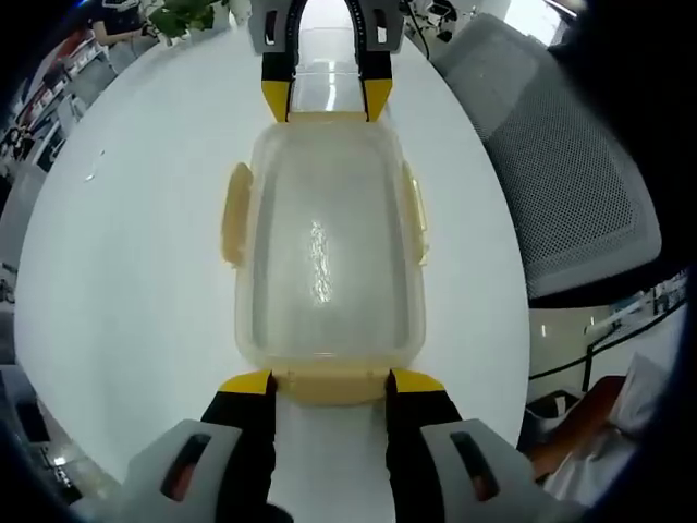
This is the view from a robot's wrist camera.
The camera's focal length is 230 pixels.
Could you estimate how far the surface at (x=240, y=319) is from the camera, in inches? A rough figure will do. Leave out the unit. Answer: 6
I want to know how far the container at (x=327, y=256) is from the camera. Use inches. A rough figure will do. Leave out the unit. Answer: 6
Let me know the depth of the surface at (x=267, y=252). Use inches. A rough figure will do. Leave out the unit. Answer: 6
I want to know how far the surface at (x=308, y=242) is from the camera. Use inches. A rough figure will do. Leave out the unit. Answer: 6
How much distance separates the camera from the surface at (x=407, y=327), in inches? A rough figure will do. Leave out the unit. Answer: 6
